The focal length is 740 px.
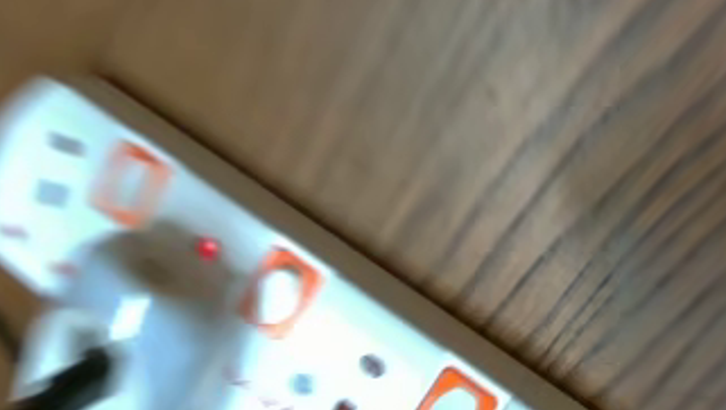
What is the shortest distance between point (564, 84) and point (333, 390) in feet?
0.311

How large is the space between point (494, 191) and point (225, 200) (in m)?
0.071

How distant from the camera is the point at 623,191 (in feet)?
0.571

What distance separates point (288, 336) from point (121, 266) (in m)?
0.047

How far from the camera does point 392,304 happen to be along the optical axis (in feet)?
0.618

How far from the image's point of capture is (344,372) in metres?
0.187

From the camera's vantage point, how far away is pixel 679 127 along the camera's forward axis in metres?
0.166

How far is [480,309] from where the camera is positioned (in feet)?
0.642

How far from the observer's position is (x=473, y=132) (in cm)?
18.5

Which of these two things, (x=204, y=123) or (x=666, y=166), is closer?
(x=666, y=166)

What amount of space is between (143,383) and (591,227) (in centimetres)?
11.3

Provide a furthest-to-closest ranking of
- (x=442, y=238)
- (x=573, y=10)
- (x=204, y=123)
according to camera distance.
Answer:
(x=204, y=123)
(x=442, y=238)
(x=573, y=10)

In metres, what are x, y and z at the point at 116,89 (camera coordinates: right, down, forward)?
(-0.075, -0.035, 0.221)

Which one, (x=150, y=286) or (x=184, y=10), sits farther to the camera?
(x=184, y=10)

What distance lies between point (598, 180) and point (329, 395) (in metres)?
0.086

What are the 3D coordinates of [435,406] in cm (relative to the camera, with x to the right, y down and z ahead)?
(1.8, 5.0, 18.1)

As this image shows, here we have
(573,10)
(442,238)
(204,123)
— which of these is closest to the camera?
(573,10)

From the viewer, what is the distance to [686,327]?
0.176m

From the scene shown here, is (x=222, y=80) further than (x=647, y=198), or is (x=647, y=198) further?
(x=222, y=80)

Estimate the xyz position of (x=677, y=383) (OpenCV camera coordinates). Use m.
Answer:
(0.076, 0.043, 0.180)

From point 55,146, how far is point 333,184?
82 millimetres

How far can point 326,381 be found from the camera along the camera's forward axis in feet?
0.622

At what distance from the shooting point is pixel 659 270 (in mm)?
175
